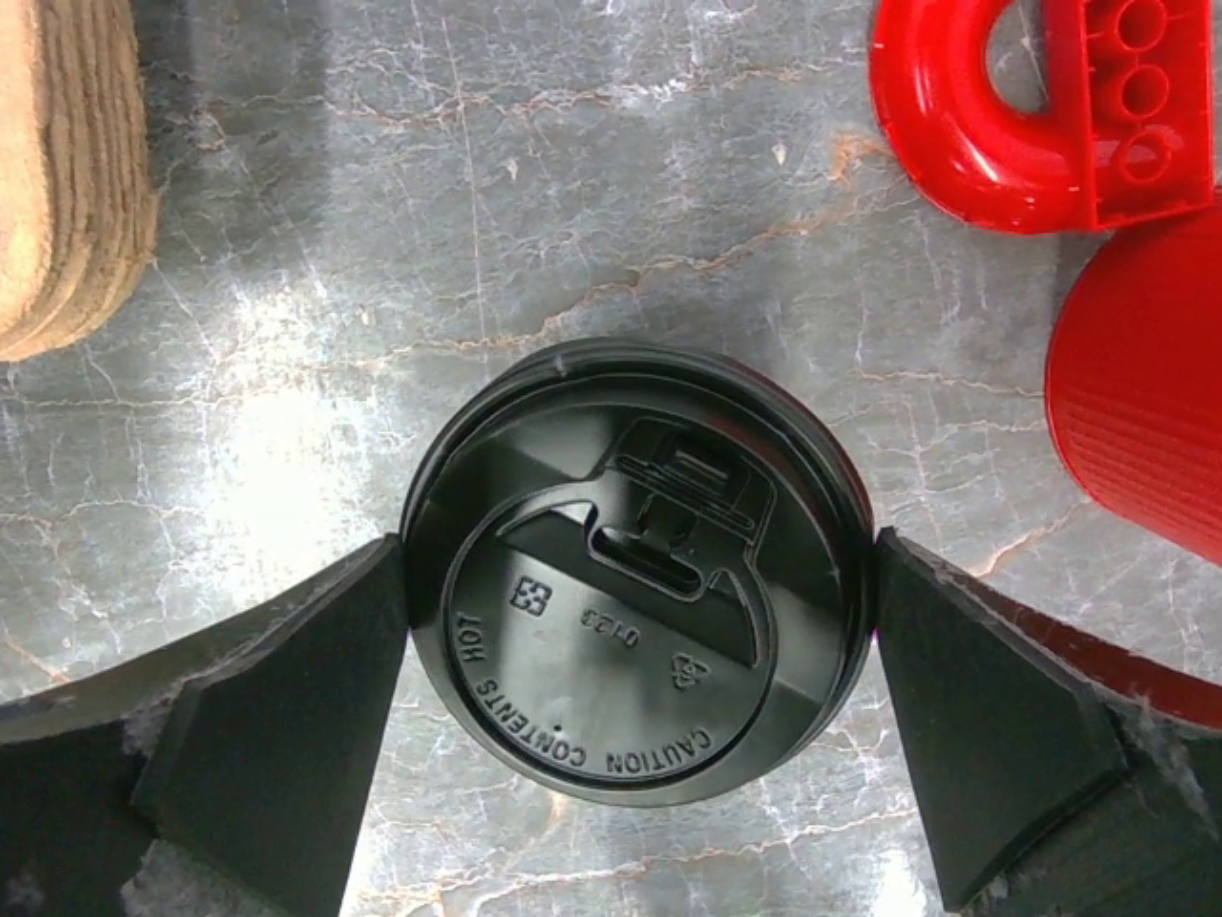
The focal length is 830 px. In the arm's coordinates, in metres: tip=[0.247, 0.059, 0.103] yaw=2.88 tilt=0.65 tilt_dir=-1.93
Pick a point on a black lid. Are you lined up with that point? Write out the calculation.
Black lid: pixel (638, 524)
Where the gripper would land, going straight down: (640, 553)
Error right in the picture ≈ -0.001 m
Error up in the picture ≈ 0.010 m
Picture right, in the arm's axes = (cos(yaw), sin(yaw)) = (cos(2.88), sin(2.88)) = (-0.966, 0.259)
Picture up, in the arm's axes = (-sin(yaw), cos(yaw)) = (-0.259, -0.966)
Move = error right × picture right + error up × picture up = -0.001 × (-0.966, 0.259) + 0.010 × (-0.259, -0.966) = (-0.002, -0.010) m
New position = tip + move = (0.247, 0.059) + (-0.002, -0.010) = (0.245, 0.049) m
Distance to move = √((-0.002)² + (-0.010)²) = 0.010 m
Lined up (within 0.02 m)? 0.010 < 0.02, so yes
